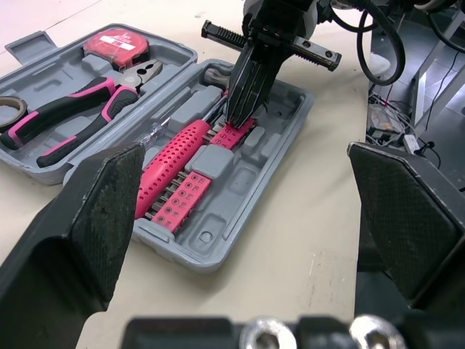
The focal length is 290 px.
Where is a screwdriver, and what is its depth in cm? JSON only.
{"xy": [184, 145], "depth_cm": 22.6}
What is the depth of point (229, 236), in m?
0.180
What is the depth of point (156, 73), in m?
0.287
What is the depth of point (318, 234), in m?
0.200
